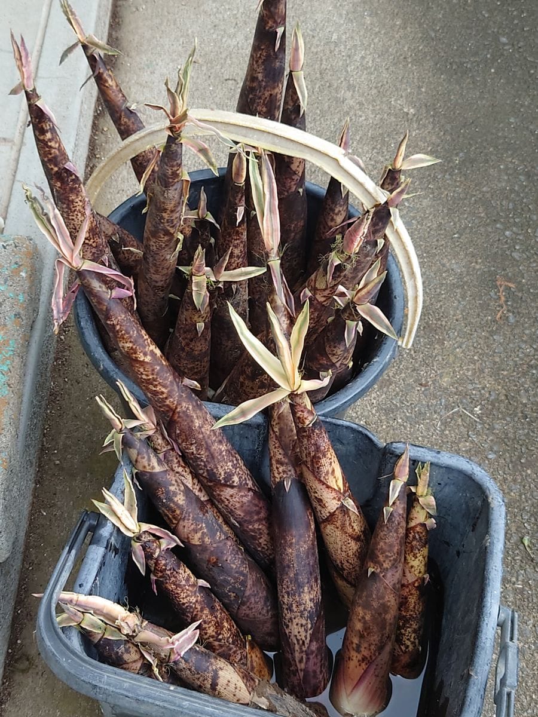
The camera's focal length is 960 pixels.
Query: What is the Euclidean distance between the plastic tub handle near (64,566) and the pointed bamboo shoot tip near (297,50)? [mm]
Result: 520 millimeters
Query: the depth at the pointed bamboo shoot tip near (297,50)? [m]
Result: 0.913 meters
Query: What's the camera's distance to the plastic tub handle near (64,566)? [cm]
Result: 82.0 centimeters
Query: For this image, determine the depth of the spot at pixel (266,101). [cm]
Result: 99.2 centimeters
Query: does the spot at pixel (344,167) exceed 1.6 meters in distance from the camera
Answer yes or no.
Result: no
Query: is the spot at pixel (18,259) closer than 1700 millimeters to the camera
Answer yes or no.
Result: yes
